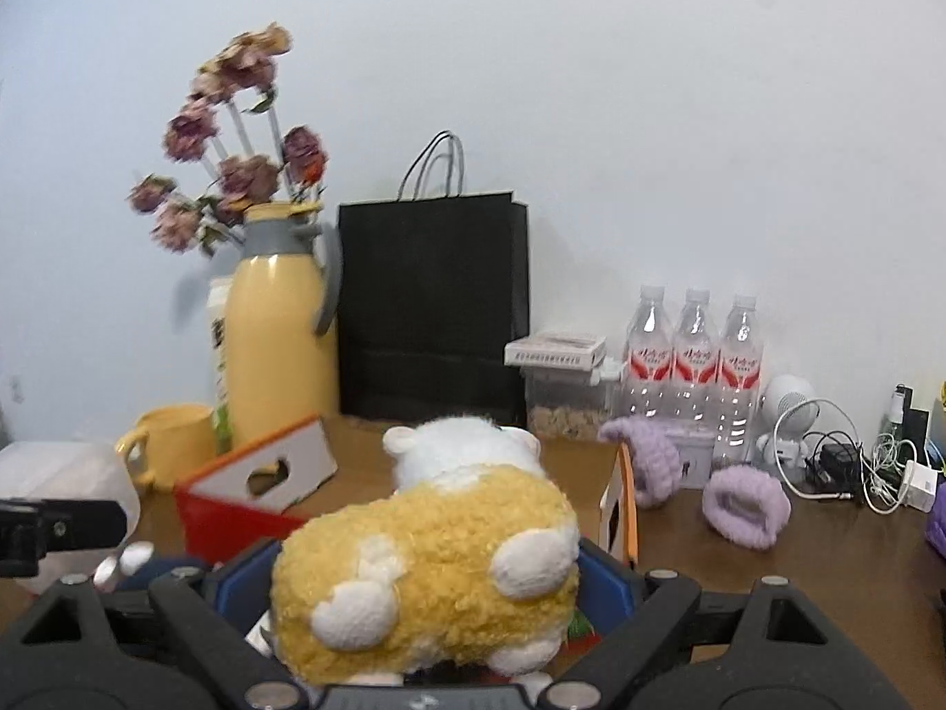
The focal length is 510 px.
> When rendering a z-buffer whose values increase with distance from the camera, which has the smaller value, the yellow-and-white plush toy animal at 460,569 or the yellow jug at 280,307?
The yellow-and-white plush toy animal.
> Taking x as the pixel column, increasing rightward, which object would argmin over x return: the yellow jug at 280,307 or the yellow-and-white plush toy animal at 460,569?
The yellow jug.
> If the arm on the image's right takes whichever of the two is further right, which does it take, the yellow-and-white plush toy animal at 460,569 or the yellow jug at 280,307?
The yellow-and-white plush toy animal.
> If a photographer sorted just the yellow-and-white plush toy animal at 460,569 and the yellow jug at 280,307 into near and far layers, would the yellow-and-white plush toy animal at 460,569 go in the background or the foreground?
The foreground.
